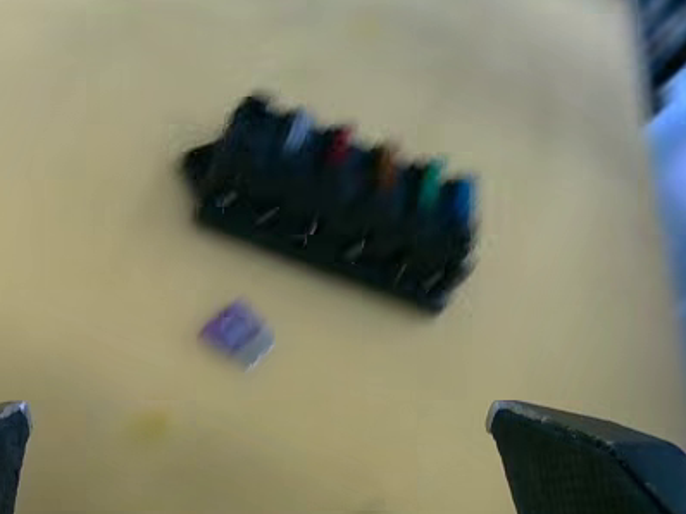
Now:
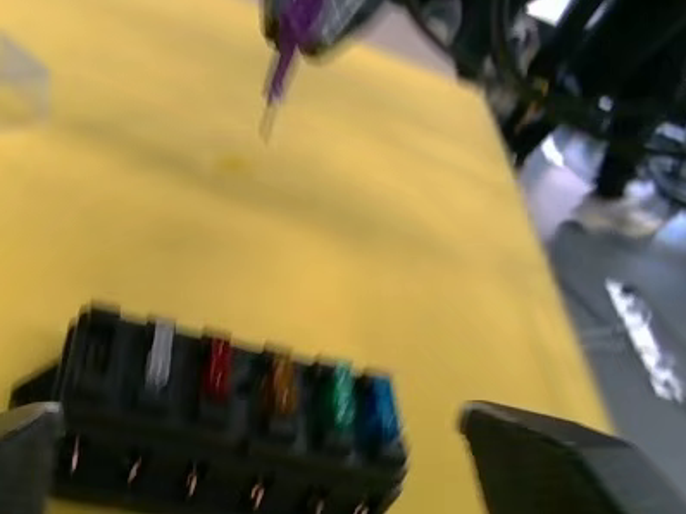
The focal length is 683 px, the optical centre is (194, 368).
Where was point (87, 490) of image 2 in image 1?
[231, 229]
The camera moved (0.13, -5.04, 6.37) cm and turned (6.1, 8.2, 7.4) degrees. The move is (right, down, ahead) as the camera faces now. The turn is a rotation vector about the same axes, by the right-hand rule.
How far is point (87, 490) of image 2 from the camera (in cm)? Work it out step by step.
Same point in image 1: (231, 229)
Lens distortion: small
Without the rotation = (231, 229) rotated by (-6.1, -8.2, -7.4) degrees = (120, 306)
Parallax in y = 306 - 490 = -184 px
Pixels from centre = 306 - 368 = -62 px
Depth = (focal length * move down - pixels from centre * move ahead) / parallax = (683 * (-5.04) - (-62) * 6.37) / (-184) = (-3442.32 - (-394.94)) / (-184) = -3047.38 / (-184) = 16.6 cm
